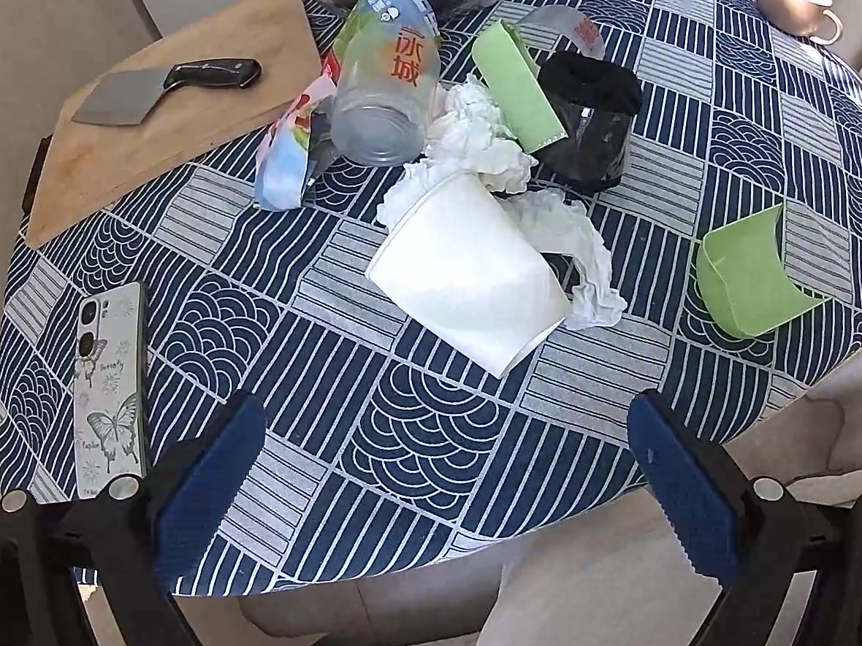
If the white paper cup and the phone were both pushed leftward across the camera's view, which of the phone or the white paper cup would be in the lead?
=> The phone
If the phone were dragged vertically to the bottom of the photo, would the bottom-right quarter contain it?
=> No
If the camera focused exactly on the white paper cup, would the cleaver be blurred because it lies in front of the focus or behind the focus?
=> Behind the focus
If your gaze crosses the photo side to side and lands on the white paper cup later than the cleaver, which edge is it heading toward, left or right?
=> Right
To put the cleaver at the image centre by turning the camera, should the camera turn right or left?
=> Left
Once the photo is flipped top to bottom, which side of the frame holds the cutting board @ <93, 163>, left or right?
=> Left
